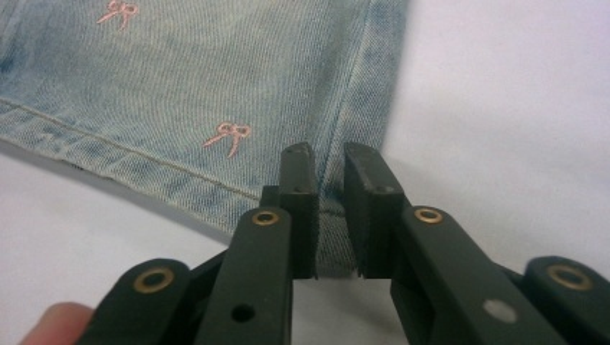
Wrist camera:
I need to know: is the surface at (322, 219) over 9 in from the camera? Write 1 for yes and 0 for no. 0
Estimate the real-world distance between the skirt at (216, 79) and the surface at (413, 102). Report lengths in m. They're about 0.085 m apart.
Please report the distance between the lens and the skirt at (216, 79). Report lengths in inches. Somewhere near 5.5 in.
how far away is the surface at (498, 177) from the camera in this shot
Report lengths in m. Roughly 0.106 m.
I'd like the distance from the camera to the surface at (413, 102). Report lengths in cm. 12.7 cm, roughly.
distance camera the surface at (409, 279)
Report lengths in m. The camera is 0.071 m from the surface at (409, 279).
